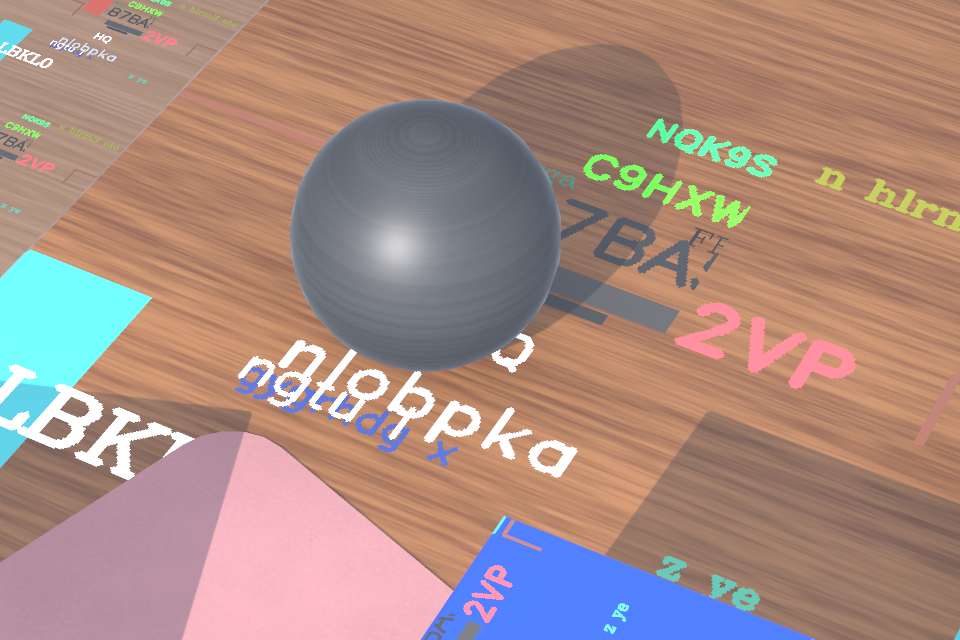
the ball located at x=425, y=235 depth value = 51.5 centimetres
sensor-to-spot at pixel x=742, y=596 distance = 51.2 centimetres
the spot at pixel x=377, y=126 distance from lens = 52.8 centimetres
